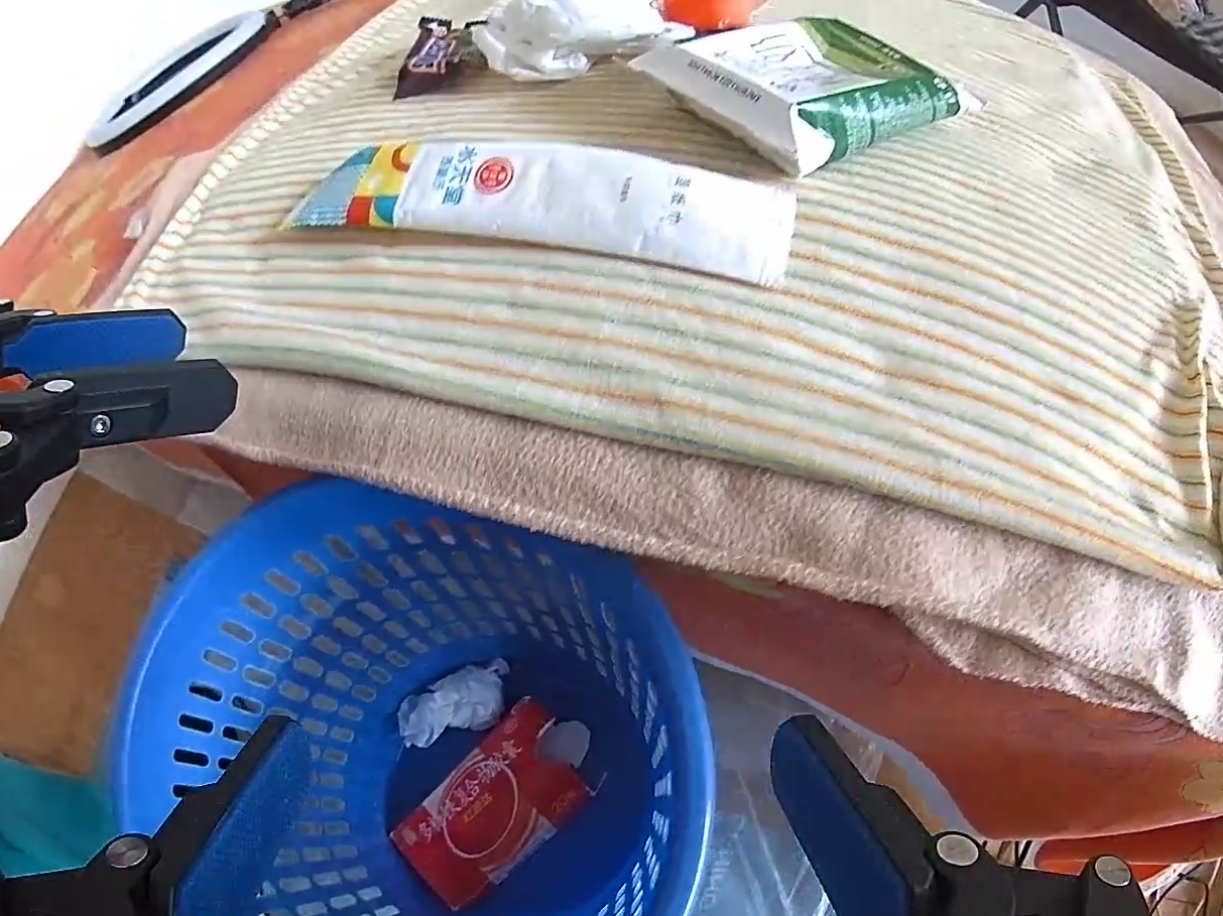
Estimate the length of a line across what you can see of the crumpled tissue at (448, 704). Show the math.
Physical size ≈ 8.0 cm
Edges: (397, 720), (502, 689)
Size in pixels = √((502 - 397)² + (720 - 689)²) = 109 px
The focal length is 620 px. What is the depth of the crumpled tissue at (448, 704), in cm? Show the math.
Distance from the camera = focal length · physical size / size in pixels = 620 · 8.0 / 109 = 45.5 cm
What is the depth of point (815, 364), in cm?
15.5
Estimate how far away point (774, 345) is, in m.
0.159
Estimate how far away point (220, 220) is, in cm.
25.0
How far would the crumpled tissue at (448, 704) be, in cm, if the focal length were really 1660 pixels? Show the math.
Distance from the camera = focal length · physical size / size in pixels = 1660 · 8.0 / 109 = 121.8 cm
